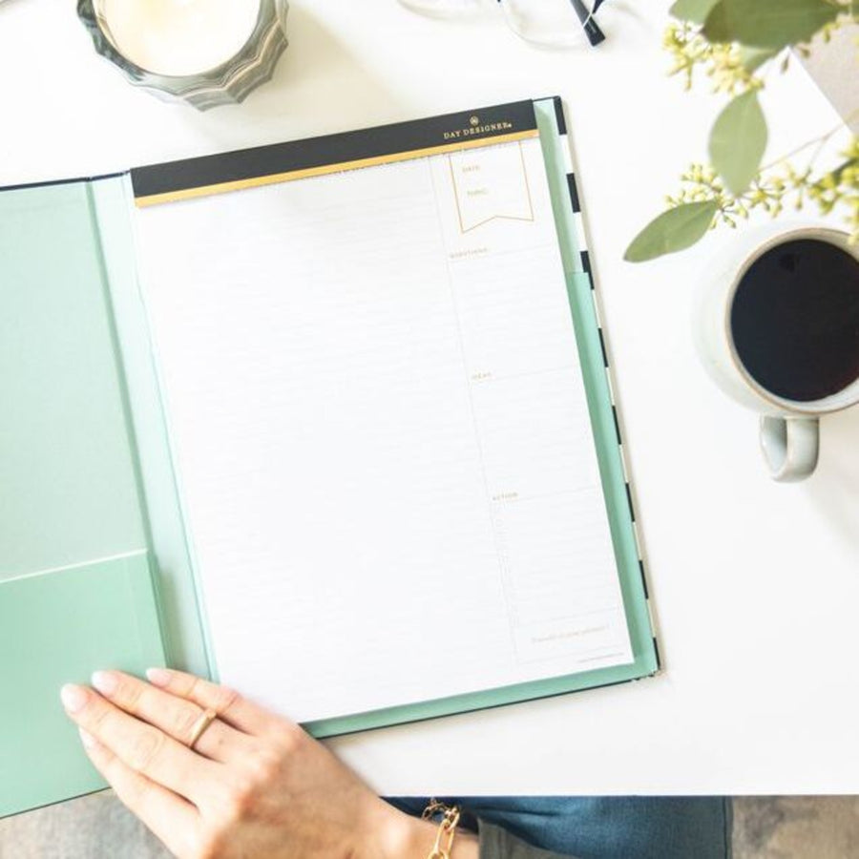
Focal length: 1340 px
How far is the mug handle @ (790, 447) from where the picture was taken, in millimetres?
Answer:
about 668 millimetres
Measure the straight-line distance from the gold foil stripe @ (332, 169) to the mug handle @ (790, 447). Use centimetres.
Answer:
about 28.1 centimetres
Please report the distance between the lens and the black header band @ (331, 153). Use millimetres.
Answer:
about 720 millimetres
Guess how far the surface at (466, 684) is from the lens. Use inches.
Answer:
about 28.1 inches
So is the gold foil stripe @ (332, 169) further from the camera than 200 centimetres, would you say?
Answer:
no
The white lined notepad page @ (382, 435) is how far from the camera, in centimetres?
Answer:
about 71.4 centimetres
